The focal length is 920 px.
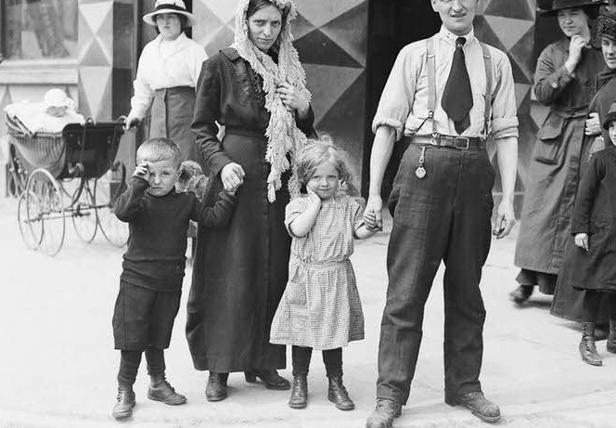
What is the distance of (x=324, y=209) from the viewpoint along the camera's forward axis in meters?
4.31

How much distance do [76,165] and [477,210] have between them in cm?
495

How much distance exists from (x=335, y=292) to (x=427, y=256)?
0.46 metres

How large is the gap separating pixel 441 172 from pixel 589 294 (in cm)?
180

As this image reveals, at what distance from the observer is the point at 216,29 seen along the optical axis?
8.50 m

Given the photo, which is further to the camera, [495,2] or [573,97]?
[495,2]

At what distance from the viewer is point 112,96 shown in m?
10.4

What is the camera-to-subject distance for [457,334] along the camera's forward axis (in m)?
4.37

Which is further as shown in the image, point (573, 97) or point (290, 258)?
point (573, 97)

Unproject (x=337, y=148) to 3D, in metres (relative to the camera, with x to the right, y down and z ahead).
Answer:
(0.14, -0.32, 4.43)

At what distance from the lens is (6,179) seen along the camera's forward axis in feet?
40.8

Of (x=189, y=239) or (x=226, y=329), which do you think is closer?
(x=226, y=329)

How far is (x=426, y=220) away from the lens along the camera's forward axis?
13.7 ft

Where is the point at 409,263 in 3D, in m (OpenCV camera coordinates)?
(0.47, 0.23, 4.22)

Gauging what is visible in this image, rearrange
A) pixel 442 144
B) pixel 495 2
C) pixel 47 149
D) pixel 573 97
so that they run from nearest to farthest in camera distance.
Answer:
pixel 442 144 → pixel 573 97 → pixel 47 149 → pixel 495 2

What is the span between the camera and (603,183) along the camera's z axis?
5302 mm

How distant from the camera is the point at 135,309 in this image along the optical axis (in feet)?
13.8

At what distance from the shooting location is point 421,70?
4247mm

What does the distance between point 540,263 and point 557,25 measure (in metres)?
5.47

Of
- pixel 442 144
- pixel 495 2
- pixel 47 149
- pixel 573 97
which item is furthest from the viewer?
pixel 495 2

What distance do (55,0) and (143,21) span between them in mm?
1977

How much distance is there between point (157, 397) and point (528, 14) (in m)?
7.49

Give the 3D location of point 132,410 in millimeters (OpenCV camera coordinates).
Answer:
(-800, 896, 4258)
